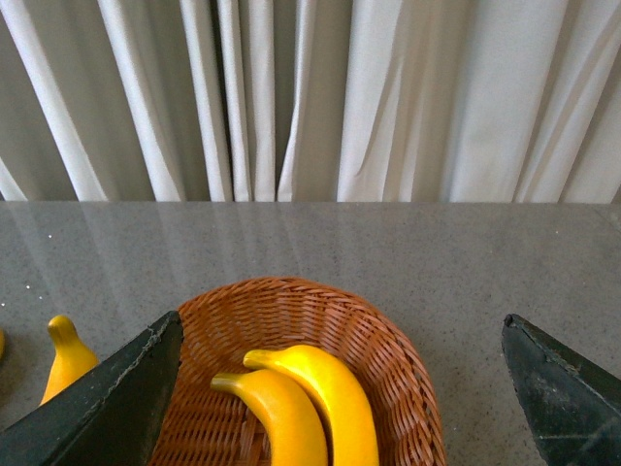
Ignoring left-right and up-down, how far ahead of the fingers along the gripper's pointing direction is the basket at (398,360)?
~0.141m.
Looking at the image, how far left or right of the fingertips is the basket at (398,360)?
Right by 0.061m.
